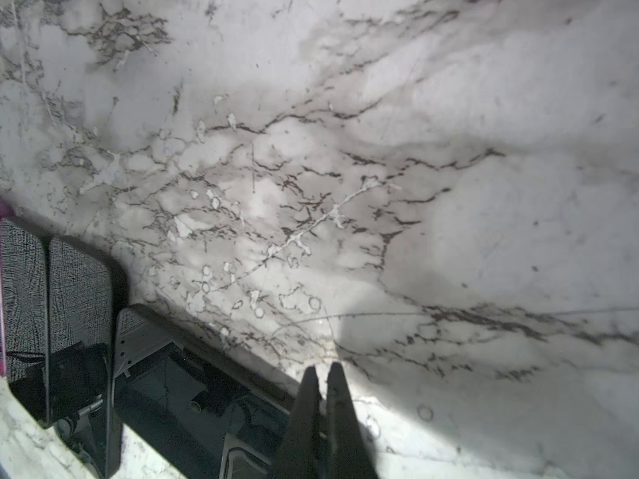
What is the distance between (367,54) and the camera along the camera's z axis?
0.09m

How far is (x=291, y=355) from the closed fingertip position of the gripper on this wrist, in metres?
0.03

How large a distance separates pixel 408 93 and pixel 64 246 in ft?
0.69

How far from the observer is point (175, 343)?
0.444ft

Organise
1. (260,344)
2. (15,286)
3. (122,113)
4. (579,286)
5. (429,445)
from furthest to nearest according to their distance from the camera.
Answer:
(15,286) > (122,113) > (260,344) > (429,445) > (579,286)

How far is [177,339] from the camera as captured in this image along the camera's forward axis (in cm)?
13.5

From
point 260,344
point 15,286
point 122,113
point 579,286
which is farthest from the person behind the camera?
point 15,286

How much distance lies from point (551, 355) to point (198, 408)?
14.6 centimetres

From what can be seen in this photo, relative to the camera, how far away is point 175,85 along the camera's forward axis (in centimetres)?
12.8

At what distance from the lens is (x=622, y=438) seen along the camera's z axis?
0.256ft

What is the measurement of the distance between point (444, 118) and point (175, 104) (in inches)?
4.82

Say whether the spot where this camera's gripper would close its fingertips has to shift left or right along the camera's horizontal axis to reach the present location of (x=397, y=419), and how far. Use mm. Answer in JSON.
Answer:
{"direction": "right", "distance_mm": 32}

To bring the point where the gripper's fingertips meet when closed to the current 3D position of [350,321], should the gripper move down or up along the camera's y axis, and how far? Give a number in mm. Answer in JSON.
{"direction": "up", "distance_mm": 17}

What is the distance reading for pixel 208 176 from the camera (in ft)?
0.41

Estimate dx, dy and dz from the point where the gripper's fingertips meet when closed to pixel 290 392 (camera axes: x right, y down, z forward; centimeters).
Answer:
(-1.1, 1.7, 2.6)

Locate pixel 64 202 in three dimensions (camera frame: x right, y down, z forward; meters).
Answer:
(-0.174, -0.024, 0.179)

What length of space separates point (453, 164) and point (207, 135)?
0.11 meters

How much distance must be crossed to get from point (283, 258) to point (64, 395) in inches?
8.00

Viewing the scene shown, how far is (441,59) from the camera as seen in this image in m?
0.08

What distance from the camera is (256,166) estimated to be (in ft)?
0.38

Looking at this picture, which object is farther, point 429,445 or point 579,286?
point 429,445

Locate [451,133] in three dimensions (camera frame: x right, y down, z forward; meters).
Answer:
(0.042, -0.032, 0.085)

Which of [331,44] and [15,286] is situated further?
[15,286]

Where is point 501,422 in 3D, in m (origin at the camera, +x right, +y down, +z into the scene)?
(0.059, 0.055, 0.089)

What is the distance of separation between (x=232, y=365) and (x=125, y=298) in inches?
3.35

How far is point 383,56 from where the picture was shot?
0.09 metres

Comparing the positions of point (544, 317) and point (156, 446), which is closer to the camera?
point (544, 317)
